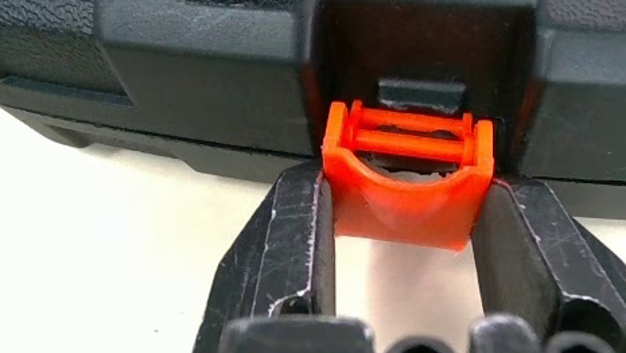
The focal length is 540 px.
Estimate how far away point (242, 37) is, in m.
0.084
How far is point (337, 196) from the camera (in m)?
0.094
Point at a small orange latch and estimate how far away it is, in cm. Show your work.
Position in the image: (376, 206)
Opposite edges: (323, 163), (488, 185)
Size in pixels = √((488 − 323)² + (185 − 163)²) = 166 px
Real size ≈ 2.8 cm
Distance = focal length × real size ÷ size in pixels = 540 × 2.8 ÷ 166 = 9.1 cm
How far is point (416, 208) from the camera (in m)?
0.092
